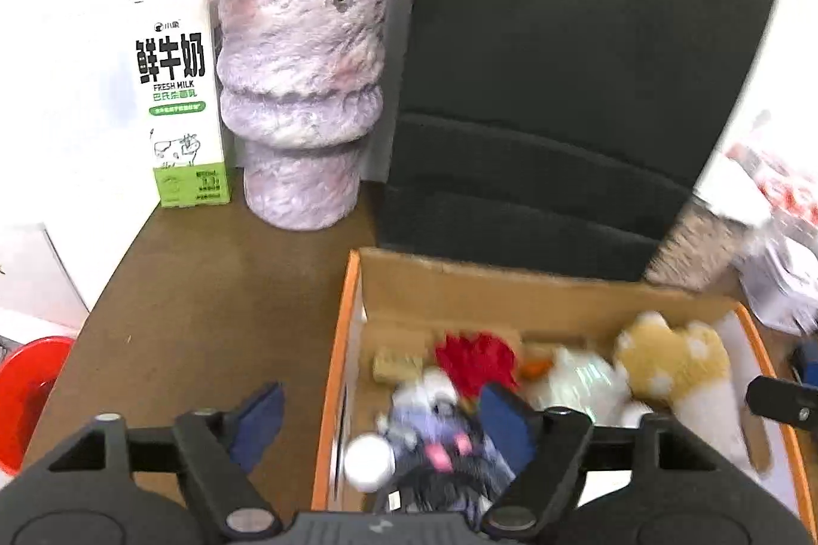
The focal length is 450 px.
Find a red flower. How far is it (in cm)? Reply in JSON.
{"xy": [476, 358], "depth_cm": 28.0}
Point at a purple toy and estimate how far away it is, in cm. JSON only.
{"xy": [439, 447], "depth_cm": 24.8}
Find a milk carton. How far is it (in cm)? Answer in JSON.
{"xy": [180, 89], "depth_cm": 31.6}
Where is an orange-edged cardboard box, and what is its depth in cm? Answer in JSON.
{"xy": [536, 287], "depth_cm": 29.7}
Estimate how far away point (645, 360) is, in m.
0.28
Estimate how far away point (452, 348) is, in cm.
29.2
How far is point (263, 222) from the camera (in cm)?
40.0
